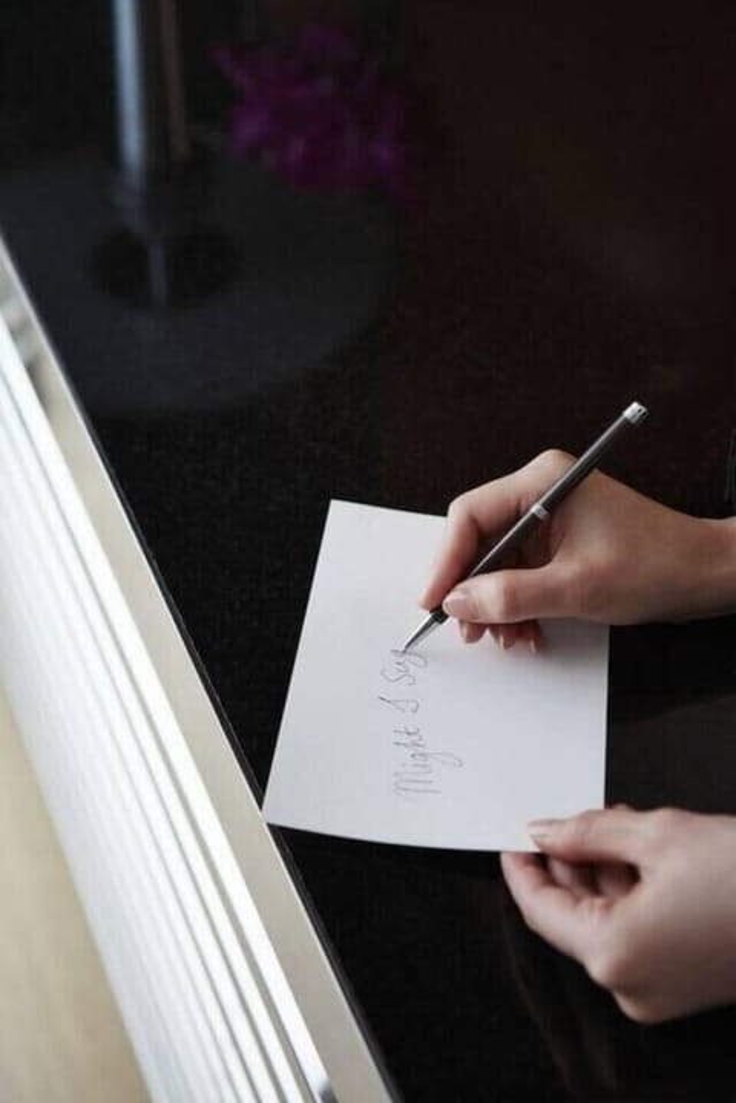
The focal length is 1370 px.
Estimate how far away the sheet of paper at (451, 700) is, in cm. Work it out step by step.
Edge pixels: (438, 517), (438, 849)
Physical span: about 17.8 cm
Apparent span = 849 - 517 = 332 px
Depth = focal length * physical span / apparent span = 1370 * 17.8 / 332 = 73.5 cm
